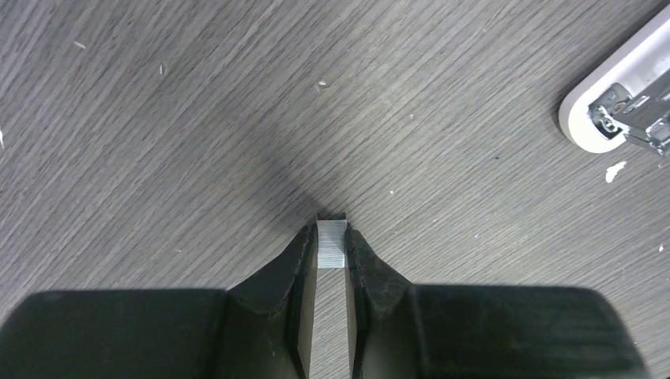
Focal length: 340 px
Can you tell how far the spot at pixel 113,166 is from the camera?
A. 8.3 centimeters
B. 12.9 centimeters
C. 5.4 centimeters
B.
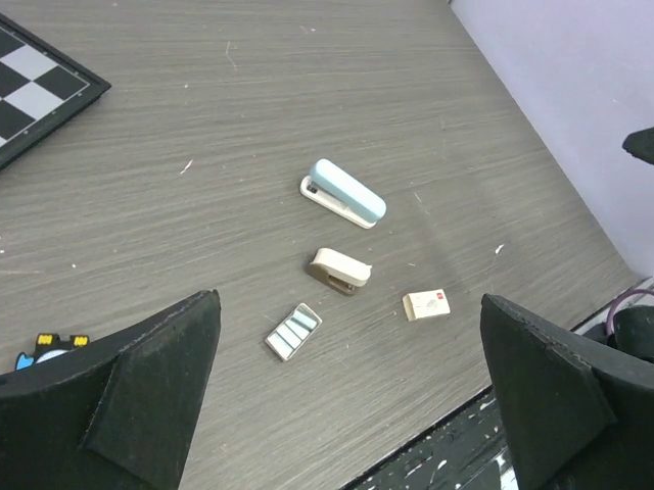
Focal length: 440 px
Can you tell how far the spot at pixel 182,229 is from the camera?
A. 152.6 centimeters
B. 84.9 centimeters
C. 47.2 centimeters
C.
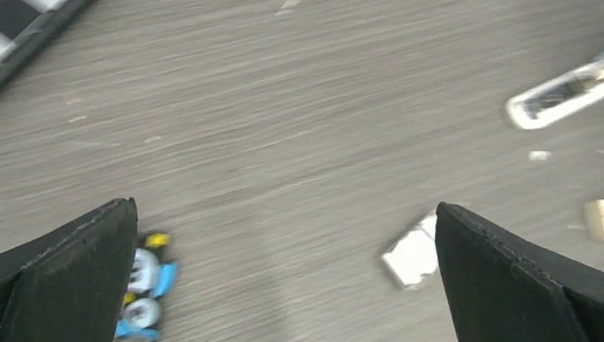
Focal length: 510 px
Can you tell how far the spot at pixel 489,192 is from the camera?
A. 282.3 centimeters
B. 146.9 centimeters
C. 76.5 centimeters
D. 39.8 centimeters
D.
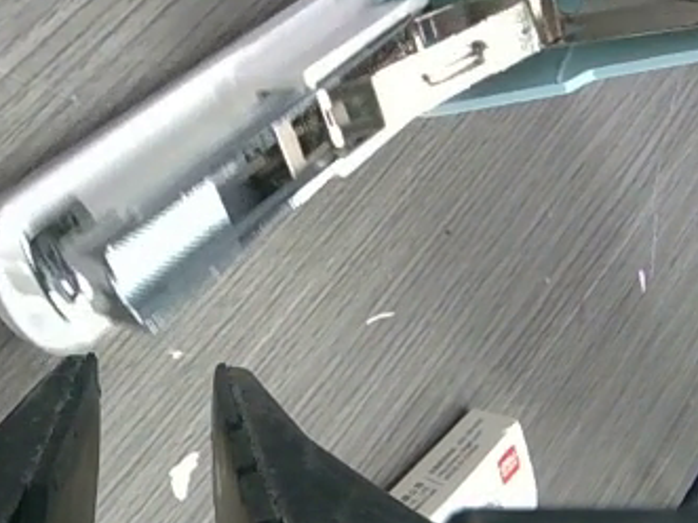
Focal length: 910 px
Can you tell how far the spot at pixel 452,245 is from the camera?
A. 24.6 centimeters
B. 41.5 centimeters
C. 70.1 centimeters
A.
